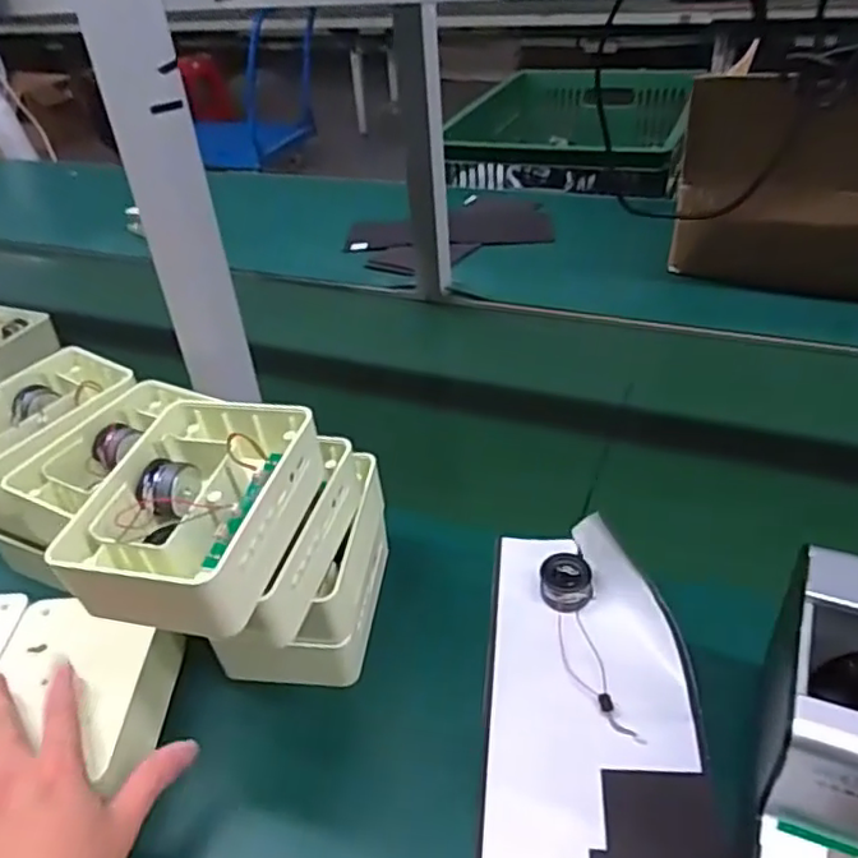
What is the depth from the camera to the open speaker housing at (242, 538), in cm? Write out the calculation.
Edge pixels: (300, 407), (119, 620)
Actual size across the line of sight ≈ 16.6 cm
Size in pixels = √((300 − 119)² + (620 − 407)²) = 280 px
Focal length ≈ 730 px
Distance = focal length × actual size / size in pixels = 730 × 16.6 / 280 = 43.3 cm
